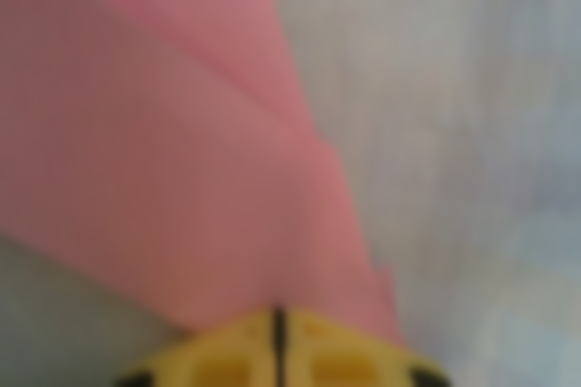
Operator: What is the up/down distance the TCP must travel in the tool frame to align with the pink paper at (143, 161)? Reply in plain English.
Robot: 4.6 centimetres up.
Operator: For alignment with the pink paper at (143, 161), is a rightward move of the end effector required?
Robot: nope
